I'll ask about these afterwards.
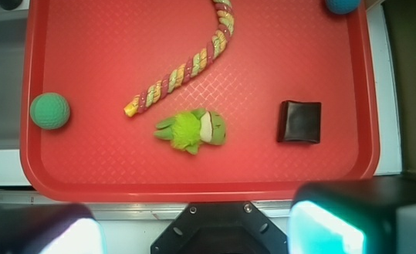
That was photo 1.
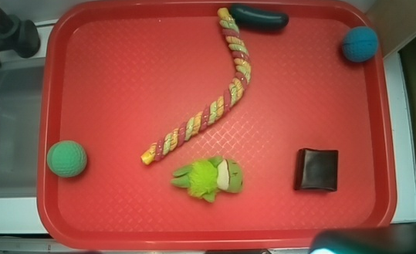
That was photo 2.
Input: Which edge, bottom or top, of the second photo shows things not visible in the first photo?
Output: top
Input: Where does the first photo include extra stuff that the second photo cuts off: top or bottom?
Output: bottom
